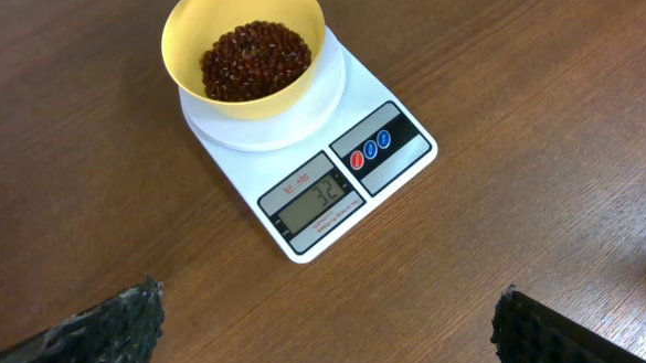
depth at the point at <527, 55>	33.6cm
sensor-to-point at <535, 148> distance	30.5cm
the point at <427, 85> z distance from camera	33.2cm
